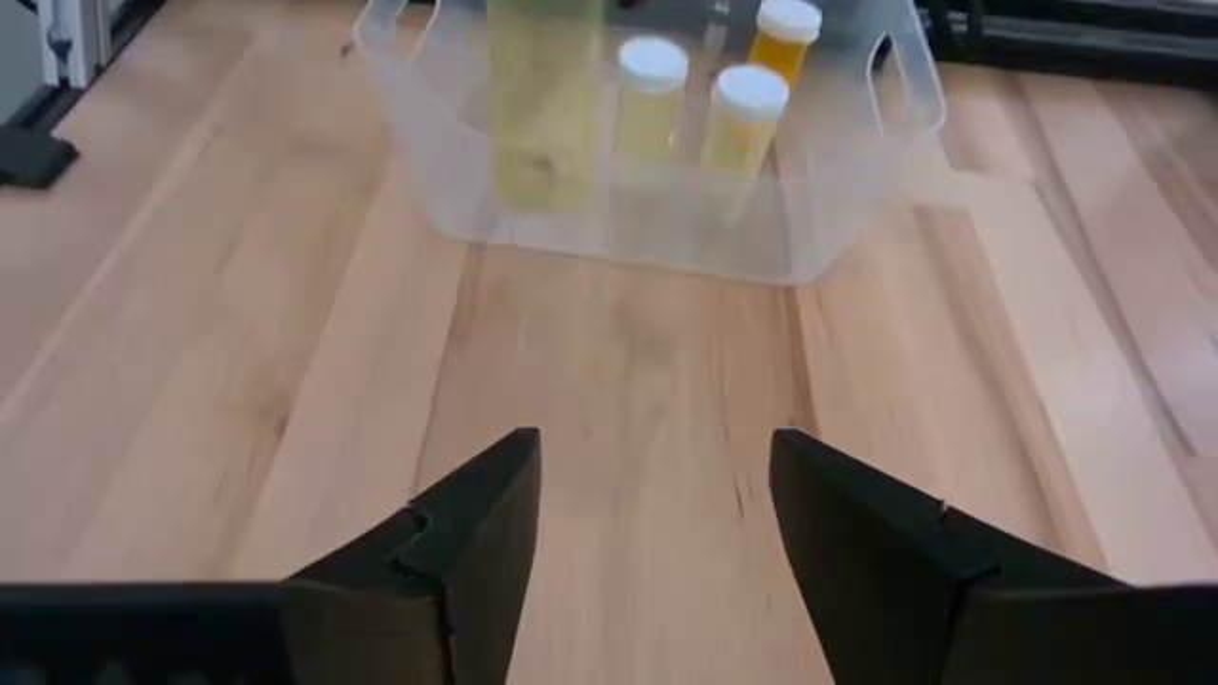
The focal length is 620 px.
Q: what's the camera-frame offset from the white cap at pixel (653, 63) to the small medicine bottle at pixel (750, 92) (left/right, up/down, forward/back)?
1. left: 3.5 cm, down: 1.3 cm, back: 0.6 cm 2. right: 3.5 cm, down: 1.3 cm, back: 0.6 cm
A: 2. right: 3.5 cm, down: 1.3 cm, back: 0.6 cm
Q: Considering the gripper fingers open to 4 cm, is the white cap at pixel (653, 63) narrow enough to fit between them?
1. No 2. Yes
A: 2. Yes
